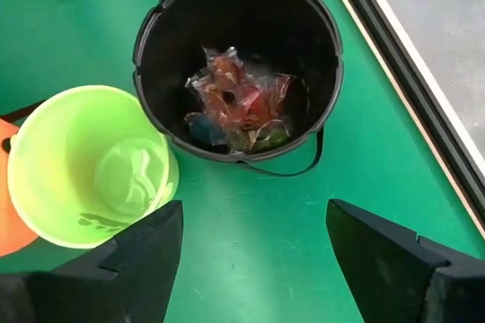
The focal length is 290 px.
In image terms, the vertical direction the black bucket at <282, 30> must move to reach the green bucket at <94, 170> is down.
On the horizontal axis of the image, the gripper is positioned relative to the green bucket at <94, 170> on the right.
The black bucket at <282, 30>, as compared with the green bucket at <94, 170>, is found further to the right in the image.
